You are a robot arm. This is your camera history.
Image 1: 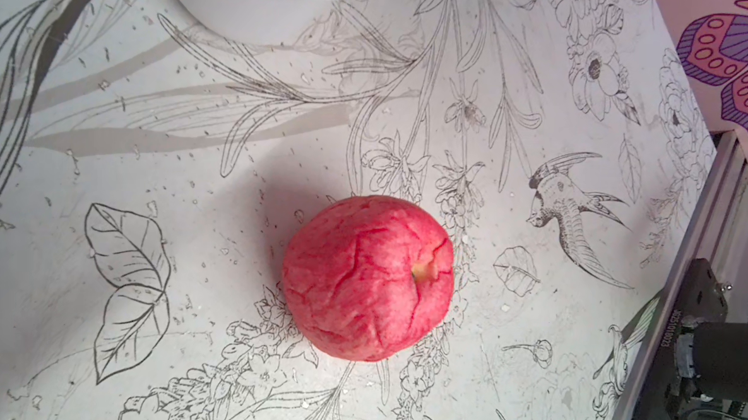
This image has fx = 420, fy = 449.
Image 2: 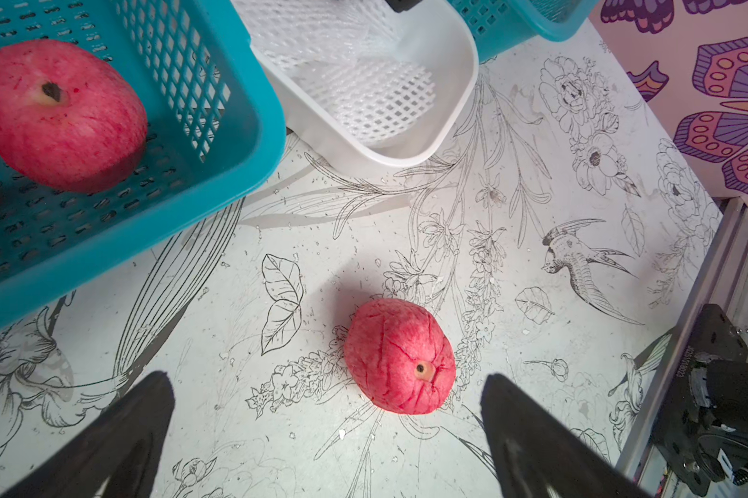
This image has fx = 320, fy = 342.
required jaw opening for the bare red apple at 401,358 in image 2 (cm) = 7.3
